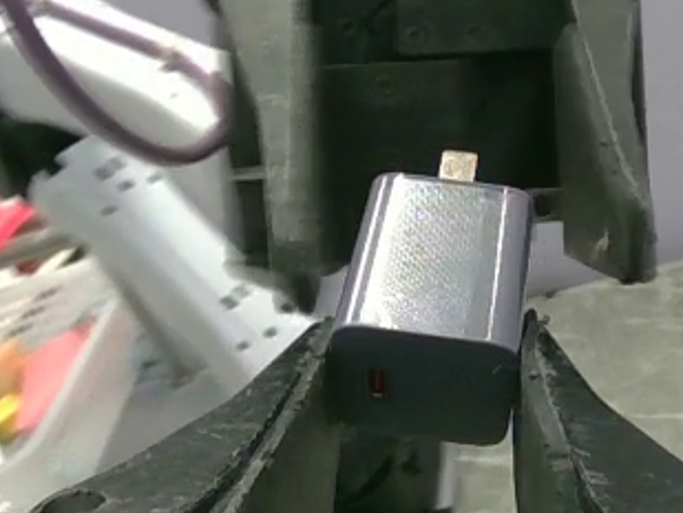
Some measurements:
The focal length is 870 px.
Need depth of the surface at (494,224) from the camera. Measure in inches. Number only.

5.4

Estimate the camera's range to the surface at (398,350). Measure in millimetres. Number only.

127

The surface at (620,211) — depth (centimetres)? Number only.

14.4

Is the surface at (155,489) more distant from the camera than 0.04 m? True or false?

True.

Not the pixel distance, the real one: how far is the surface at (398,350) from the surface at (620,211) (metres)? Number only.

0.047

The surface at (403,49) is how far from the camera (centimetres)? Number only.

20.0

